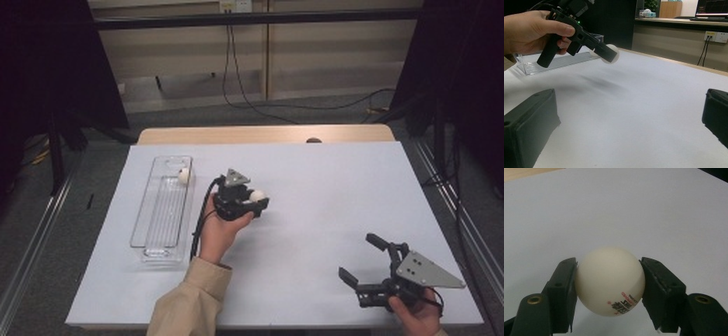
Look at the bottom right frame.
Input: I'm curious how wide the ping-pong ball seen at (609, 281) is. I need it in inches.
Output: 1.2
Input: Looking at this photo, what's the depth of the ping-pong ball seen at (609, 281) in inches?
Output: 2.7
